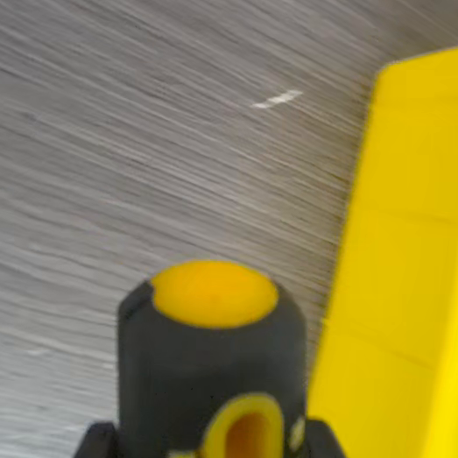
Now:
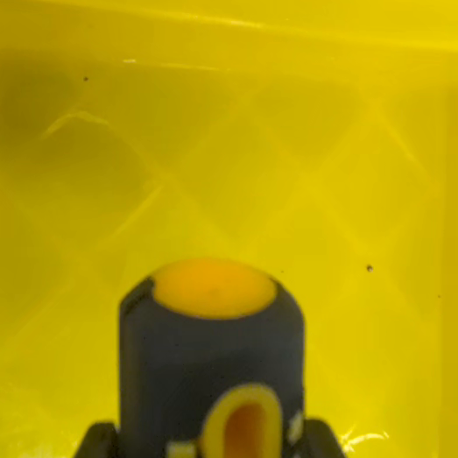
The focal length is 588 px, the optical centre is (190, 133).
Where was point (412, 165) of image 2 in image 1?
out of view
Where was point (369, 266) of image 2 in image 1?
out of view
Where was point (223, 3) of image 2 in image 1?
out of view
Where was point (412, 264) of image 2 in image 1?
out of view
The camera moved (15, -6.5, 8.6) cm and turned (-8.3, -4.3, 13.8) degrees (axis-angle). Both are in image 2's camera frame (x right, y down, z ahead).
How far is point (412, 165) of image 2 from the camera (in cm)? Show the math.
In image 1: out of view, so can't triangulate
Depth by eye ~ 20.8 cm
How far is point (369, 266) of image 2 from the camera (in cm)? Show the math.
In image 1: out of view, so can't triangulate
Depth by eye ~ 20.4 cm
